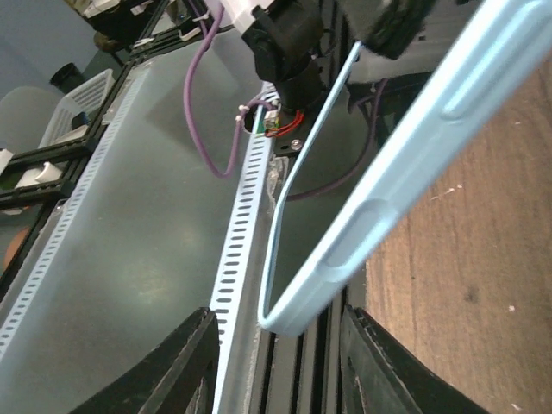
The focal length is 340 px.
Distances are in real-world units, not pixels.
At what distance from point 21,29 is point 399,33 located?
3.708 meters

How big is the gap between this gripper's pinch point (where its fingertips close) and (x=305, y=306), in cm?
1.2

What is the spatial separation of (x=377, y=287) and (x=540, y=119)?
237 millimetres

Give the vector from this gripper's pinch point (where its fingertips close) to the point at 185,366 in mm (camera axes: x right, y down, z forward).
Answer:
(-18, -5, -33)

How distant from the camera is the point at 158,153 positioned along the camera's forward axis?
0.587 metres

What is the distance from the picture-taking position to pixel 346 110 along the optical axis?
1.491 ft

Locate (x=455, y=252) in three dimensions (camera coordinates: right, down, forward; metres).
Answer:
(0.164, 0.041, 0.302)

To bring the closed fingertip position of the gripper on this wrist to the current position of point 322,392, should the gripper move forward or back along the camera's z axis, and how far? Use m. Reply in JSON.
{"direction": "forward", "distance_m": 0.188}

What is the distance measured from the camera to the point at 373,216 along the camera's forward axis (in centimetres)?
7.0

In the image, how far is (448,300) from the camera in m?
0.285

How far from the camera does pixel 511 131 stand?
1.118ft

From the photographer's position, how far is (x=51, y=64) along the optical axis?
295.2cm

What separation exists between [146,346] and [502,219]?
1.289 ft

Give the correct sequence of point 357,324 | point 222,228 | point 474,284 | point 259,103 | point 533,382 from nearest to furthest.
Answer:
point 357,324, point 533,382, point 474,284, point 222,228, point 259,103

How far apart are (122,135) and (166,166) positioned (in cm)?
19.2

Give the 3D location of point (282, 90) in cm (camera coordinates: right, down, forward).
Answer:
(1.1, -15.5, 45.0)

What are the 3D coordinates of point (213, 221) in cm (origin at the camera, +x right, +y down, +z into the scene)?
(-8.1, 1.9, 44.6)

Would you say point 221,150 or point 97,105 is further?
point 97,105

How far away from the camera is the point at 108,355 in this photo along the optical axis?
400mm

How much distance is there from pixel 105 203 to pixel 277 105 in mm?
333

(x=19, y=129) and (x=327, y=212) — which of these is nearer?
(x=327, y=212)

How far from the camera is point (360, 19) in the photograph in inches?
3.51

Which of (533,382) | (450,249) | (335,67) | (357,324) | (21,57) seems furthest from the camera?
(21,57)

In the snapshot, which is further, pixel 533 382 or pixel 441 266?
pixel 441 266

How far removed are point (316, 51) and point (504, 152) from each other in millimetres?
313

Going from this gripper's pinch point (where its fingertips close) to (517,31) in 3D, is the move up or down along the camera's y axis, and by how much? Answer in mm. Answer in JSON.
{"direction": "up", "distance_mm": 60}

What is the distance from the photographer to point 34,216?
2.192 feet
